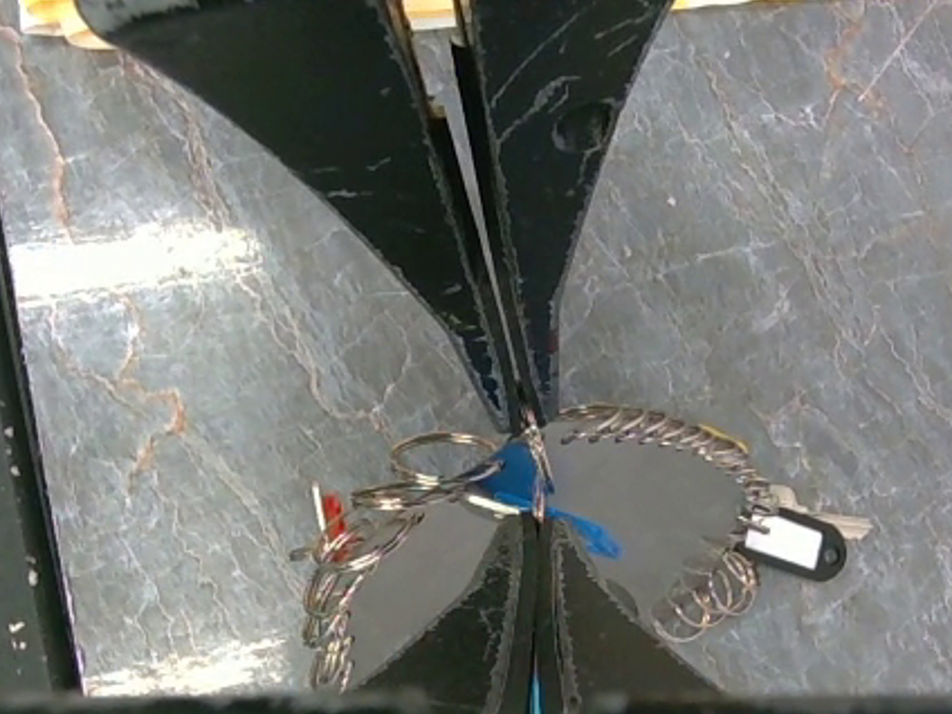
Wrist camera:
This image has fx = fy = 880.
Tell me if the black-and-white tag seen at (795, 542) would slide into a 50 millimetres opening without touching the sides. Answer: yep
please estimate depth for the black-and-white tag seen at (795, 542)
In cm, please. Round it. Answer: roughly 32 centimetres
